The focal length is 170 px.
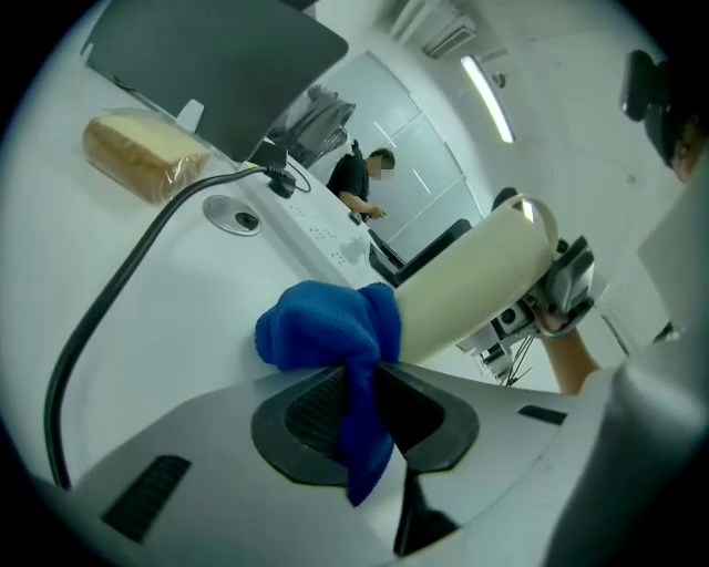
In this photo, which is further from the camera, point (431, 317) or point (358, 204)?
point (358, 204)

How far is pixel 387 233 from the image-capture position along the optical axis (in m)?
2.786

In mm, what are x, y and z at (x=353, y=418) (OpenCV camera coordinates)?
(-3, 85, 89)

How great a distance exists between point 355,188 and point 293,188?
1.124m

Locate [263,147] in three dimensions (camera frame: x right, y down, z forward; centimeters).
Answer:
(-18.1, -25.5, 24.1)

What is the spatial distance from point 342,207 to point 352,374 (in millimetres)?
746

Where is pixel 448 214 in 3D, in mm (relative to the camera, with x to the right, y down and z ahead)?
(1587, -1216, 2666)

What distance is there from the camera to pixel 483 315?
0.099 meters

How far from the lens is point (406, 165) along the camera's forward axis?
6.981 feet

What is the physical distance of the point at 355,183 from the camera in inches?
45.36

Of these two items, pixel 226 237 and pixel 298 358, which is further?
pixel 226 237

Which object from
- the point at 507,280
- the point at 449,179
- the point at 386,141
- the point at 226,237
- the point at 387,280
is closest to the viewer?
the point at 507,280

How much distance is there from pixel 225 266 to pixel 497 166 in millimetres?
3821

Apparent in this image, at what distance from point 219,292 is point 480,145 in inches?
138.65

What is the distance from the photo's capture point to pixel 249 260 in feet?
0.445

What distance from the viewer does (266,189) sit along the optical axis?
0.603ft

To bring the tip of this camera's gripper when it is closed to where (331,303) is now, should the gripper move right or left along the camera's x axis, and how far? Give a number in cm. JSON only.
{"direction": "left", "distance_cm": 2.4}

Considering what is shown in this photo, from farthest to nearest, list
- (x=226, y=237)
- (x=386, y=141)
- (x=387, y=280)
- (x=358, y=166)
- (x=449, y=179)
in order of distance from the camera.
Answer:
(x=449, y=179) → (x=386, y=141) → (x=358, y=166) → (x=387, y=280) → (x=226, y=237)

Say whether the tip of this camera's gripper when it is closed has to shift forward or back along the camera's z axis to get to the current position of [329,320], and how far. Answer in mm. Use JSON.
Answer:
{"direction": "back", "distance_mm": 22}

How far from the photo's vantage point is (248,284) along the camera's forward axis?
0.121 metres

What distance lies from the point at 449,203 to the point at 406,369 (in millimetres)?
3228

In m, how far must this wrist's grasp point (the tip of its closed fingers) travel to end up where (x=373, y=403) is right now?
0.029

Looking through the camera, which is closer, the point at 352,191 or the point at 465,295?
the point at 465,295

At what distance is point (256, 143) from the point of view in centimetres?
17.6

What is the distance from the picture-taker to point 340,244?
0.243 meters

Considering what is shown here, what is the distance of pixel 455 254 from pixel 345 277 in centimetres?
12.4

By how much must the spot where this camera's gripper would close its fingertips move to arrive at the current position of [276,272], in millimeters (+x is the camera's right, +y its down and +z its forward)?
(-88, -63, 44)
